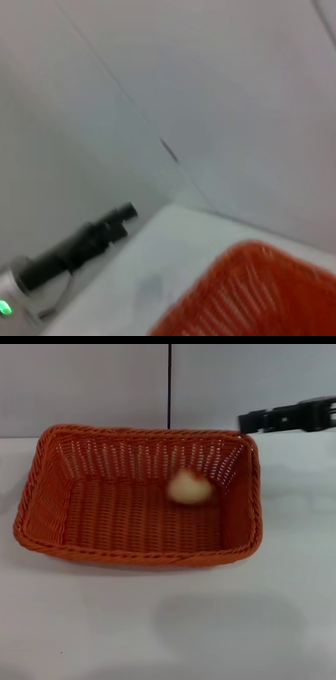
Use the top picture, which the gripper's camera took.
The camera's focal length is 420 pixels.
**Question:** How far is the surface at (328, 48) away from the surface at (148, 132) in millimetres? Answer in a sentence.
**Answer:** The Euclidean distance from the surface at (328, 48) to the surface at (148, 132) measures 316 mm.

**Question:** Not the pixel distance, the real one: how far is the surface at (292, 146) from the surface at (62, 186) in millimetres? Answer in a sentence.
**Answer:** The surface at (292, 146) and the surface at (62, 186) sit about 546 mm from each other.

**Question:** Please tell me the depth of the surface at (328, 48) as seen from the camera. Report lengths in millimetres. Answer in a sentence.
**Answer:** From where the picture was taken, the surface at (328, 48) is about 264 mm away.

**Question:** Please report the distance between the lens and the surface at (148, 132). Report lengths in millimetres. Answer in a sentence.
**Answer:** The range from the camera to the surface at (148, 132) is 554 mm.

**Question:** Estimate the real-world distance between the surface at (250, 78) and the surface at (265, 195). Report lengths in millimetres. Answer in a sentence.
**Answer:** The distance of the surface at (250, 78) from the surface at (265, 195) is about 165 mm.

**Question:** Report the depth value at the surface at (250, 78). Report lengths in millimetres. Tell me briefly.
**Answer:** The depth of the surface at (250, 78) is 337 mm.

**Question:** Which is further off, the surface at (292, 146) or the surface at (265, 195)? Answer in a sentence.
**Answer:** Comparing the surface at (292, 146) with the surface at (265, 195), the object at greater depth is the surface at (265, 195).

